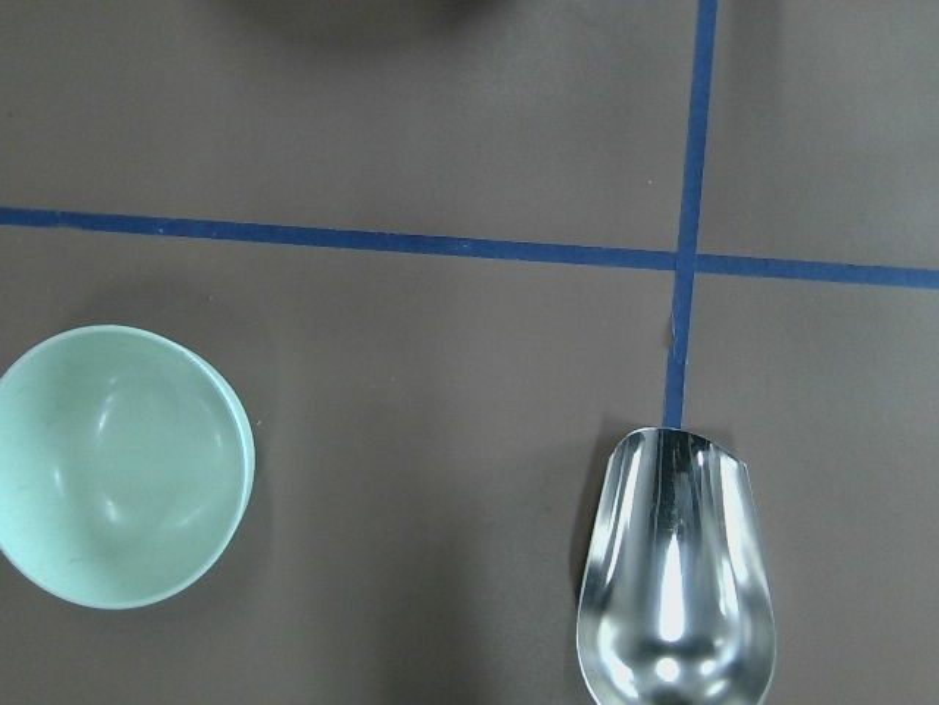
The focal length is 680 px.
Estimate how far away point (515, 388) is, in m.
0.366
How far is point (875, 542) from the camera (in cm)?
35.7
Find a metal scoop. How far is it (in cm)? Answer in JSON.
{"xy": [677, 630], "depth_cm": 33.6}
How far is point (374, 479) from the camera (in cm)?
37.1
